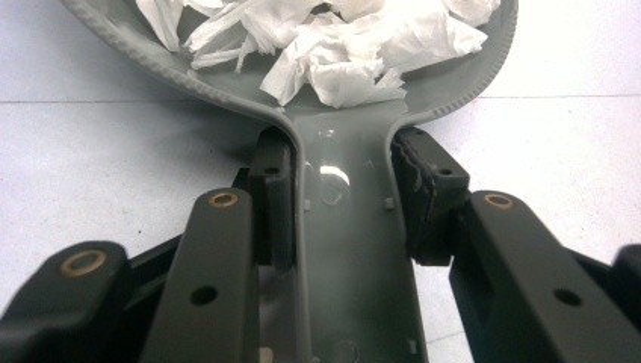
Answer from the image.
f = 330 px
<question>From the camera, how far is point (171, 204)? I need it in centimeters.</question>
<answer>Roughly 9.9 centimeters</answer>
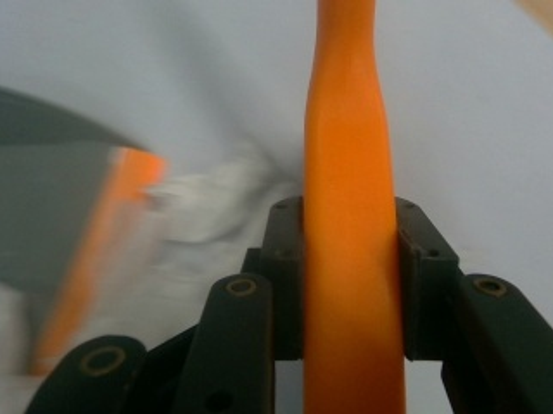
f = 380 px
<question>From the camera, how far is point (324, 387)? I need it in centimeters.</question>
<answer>Roughly 7.8 centimeters</answer>
